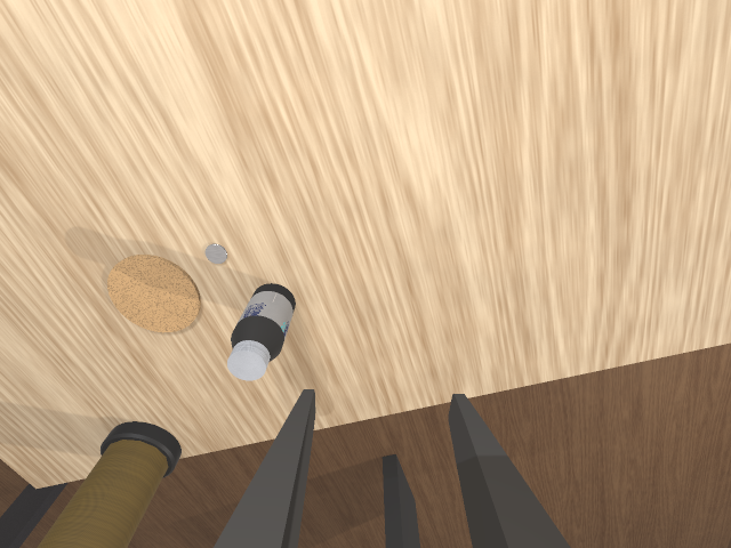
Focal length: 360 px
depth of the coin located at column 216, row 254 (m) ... 0.339
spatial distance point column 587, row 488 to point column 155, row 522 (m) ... 2.499
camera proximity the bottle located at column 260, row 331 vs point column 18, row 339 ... bottle located at column 260, row 331
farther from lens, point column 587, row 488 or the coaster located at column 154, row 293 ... point column 587, row 488
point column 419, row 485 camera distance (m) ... 2.000
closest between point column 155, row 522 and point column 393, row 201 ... point column 393, row 201
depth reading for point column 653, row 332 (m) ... 0.380
